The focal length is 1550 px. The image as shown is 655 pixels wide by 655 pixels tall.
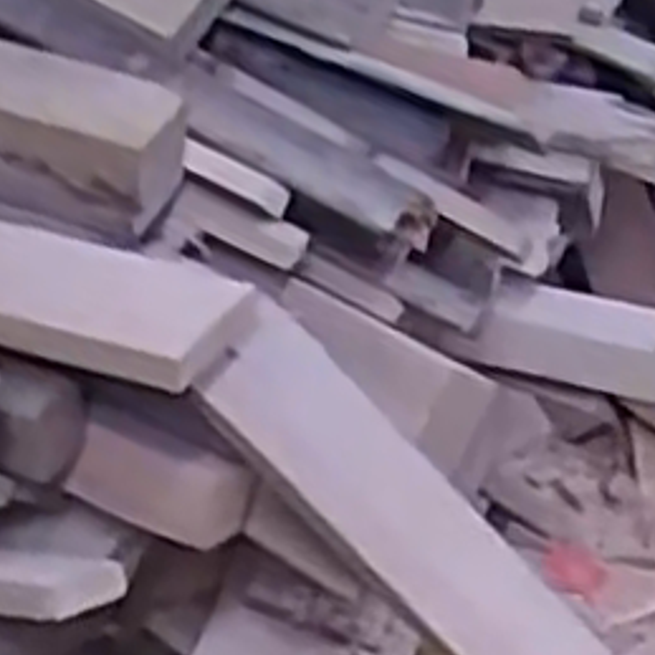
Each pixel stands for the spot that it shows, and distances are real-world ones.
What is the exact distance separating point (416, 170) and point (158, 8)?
8.83 inches

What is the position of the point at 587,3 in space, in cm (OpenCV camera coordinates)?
(22.8, -28.5, 133.3)

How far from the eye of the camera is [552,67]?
137.6 centimetres

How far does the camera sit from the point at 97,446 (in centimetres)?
103.7

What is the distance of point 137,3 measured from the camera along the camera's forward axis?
116.1 cm

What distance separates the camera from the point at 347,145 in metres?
1.140

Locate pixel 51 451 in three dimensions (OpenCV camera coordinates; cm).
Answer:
(-17.2, 7.7, 100.7)

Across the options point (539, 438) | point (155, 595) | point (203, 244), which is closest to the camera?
point (203, 244)

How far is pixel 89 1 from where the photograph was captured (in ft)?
3.810

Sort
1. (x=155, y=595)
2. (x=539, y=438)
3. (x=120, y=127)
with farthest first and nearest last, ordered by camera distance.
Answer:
(x=539, y=438), (x=155, y=595), (x=120, y=127)

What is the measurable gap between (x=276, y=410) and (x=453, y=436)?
0.683 m

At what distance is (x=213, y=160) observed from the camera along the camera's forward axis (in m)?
1.090

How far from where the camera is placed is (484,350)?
1212 mm

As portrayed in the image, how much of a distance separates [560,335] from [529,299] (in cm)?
3.9

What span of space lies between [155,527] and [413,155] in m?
0.338

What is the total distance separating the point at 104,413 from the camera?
3.367ft

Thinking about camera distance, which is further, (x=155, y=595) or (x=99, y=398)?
(x=155, y=595)

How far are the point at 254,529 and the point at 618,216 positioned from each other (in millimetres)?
847

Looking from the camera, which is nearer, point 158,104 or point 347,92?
point 158,104

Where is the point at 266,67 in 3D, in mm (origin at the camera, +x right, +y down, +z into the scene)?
(-46, -198, 1179)

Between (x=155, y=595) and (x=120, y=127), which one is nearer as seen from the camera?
(x=120, y=127)

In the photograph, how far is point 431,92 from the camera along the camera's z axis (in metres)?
1.184

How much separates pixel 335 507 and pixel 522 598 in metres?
0.178
